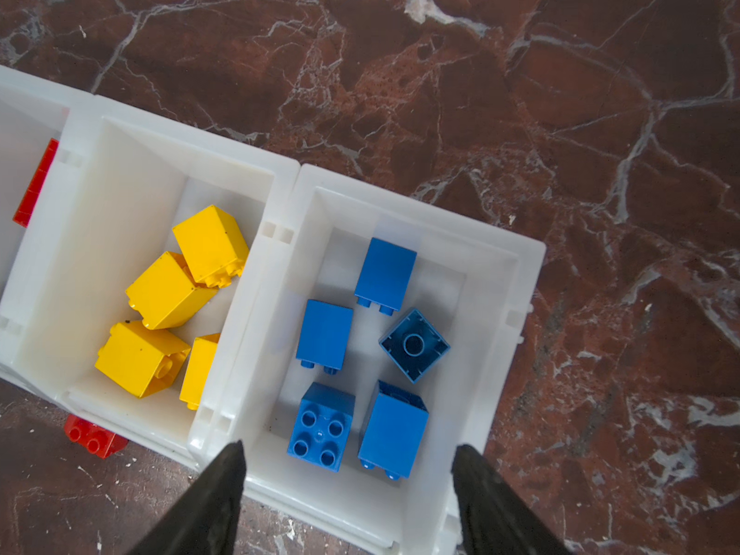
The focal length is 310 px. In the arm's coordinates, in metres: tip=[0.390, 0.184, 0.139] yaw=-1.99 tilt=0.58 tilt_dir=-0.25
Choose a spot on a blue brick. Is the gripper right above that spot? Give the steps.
Blue brick: pixel (323, 422)
Where the gripper would land: (362, 375)
Offset right in the image ≈ -0.020 m
Offset up in the image ≈ -0.018 m
Image right, in the arm's axes = (cos(yaw), sin(yaw)) = (cos(-1.99), sin(-1.99)) = (-0.407, -0.913)
Image up, in the arm's axes = (-sin(yaw), cos(yaw)) = (0.913, -0.407)
Move = offset right × image right + offset up × image up = -0.020 × (-0.407, -0.913) + (-0.018) × (0.913, -0.407) = (-0.008, 0.026) m
New position = tip + move = (0.390, 0.184) + (-0.008, 0.026) = (0.382, 0.210) m
Distance to move = √((-0.008)² + 0.026²) = 0.027 m
Lined up (within 0.02 m)? 0.027 ≥ 0.02, so no
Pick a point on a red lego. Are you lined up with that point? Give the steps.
Red lego: pixel (101, 442)
Where the gripper would land: (362, 375)
Offset right in the image ≈ -0.180 m
Offset up in the image ≈ -0.041 m
Image right, in the arm's axes = (cos(yaw), sin(yaw)) = (cos(-1.99), sin(-1.99)) = (-0.407, -0.913)
Image up, in the arm's axes = (-sin(yaw), cos(yaw)) = (0.913, -0.407)
Move = offset right × image right + offset up × image up = -0.180 × (-0.407, -0.913) + (-0.041) × (0.913, -0.407) = (0.036, 0.181) m
New position = tip + move = (0.390, 0.184) + (0.036, 0.181) = (0.426, 0.365) m
Distance to move = √(0.036² + 0.181²) = 0.185 m
Lined up (within 0.02 m)? 0.185 ≥ 0.02, so no
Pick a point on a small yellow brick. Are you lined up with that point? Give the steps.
Small yellow brick: pixel (209, 236)
Where the gripper would land: (362, 375)
Offset right in the image ≈ -0.096 m
Offset up in the image ≈ 0.088 m
Image right, in the arm's axes = (cos(yaw), sin(yaw)) = (cos(-1.99), sin(-1.99)) = (-0.407, -0.913)
Image up, in the arm's axes = (-sin(yaw), cos(yaw)) = (0.913, -0.407)
Move = offset right × image right + offset up × image up = -0.096 × (-0.407, -0.913) + 0.088 × (0.913, -0.407) = (0.119, 0.052) m
New position = tip + move = (0.390, 0.184) + (0.119, 0.052) = (0.509, 0.236) m
Distance to move = √(0.119² + 0.052²) = 0.130 m
Lined up (within 0.02 m)? 0.130 ≥ 0.02, so no
